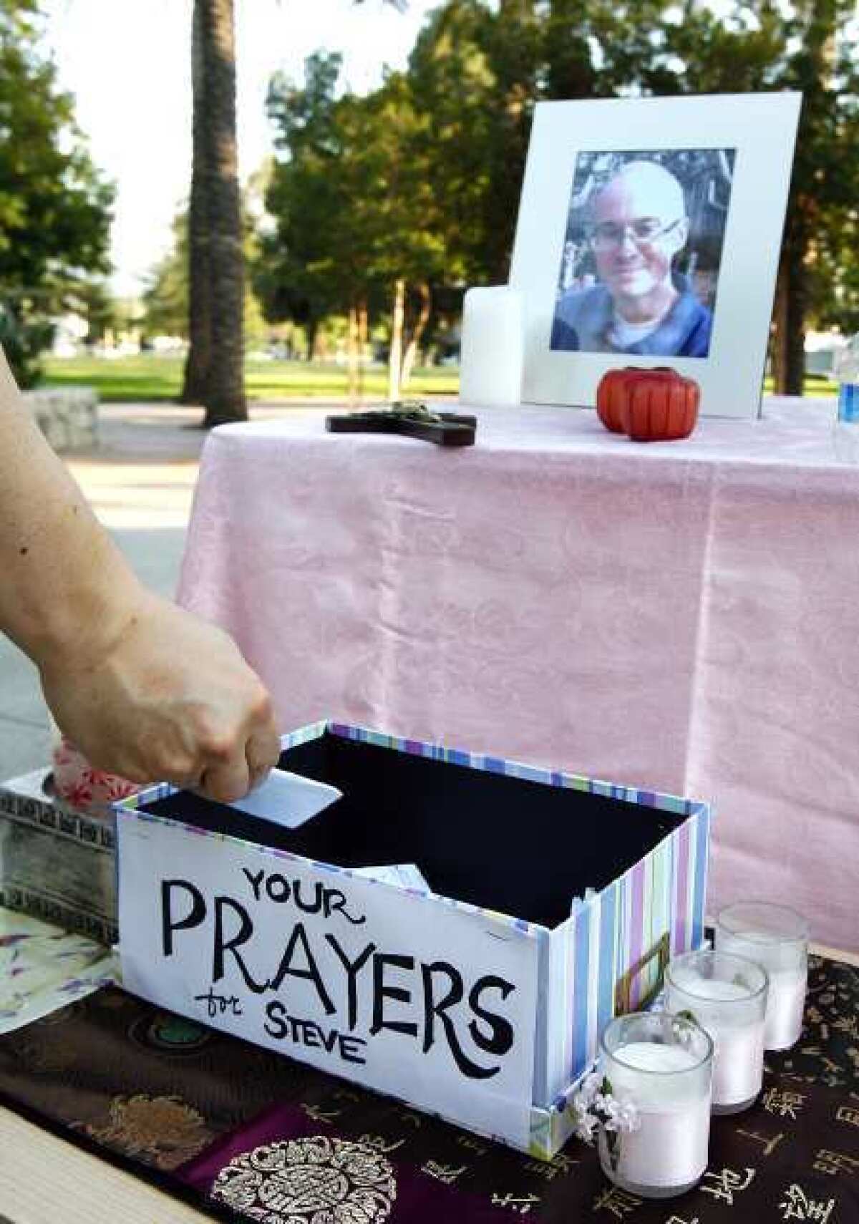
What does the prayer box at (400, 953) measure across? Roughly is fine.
Something like 165mm.
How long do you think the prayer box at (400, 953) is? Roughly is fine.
It measures roughly 269mm.
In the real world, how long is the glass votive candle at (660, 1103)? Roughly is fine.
It comes to about 79mm.
